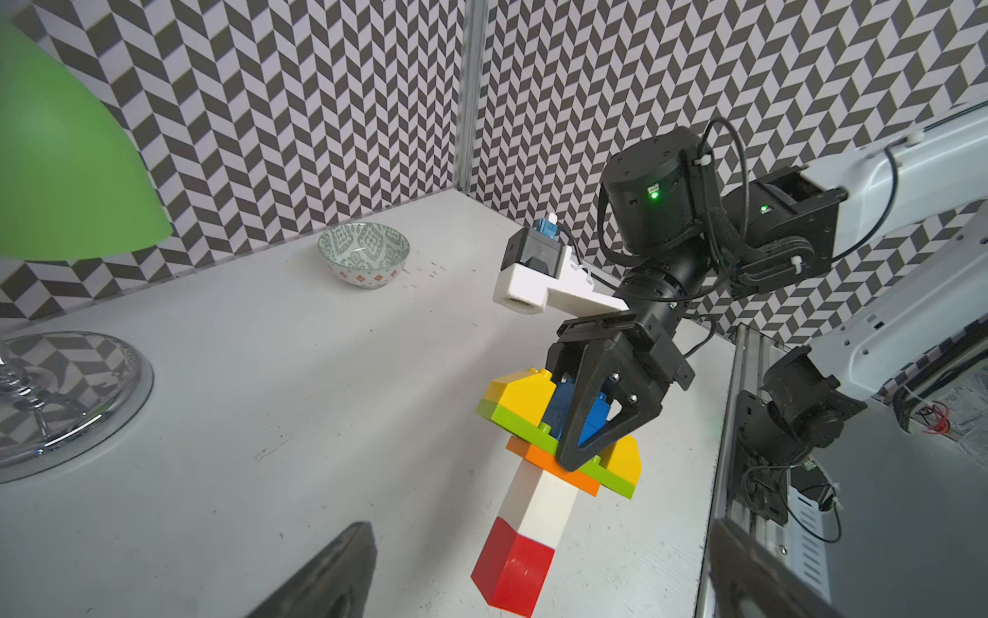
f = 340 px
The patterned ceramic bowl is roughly 12 cm across.
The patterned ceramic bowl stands 5 cm high.
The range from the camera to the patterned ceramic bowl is 52 cm.
